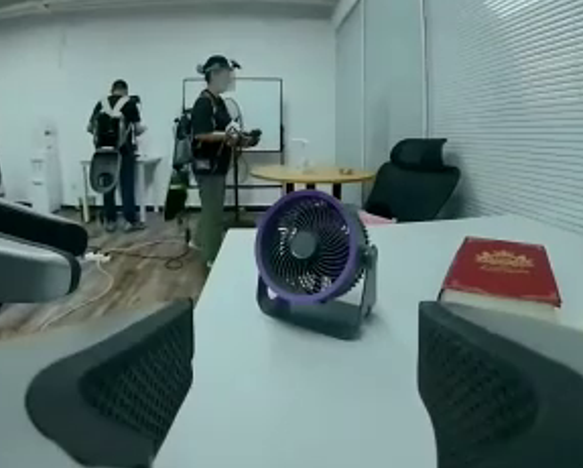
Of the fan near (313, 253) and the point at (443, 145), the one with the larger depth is the point at (443, 145).
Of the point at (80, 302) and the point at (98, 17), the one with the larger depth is the point at (98, 17).
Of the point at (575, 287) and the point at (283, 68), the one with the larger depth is the point at (283, 68).
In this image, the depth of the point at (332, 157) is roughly 382 cm.
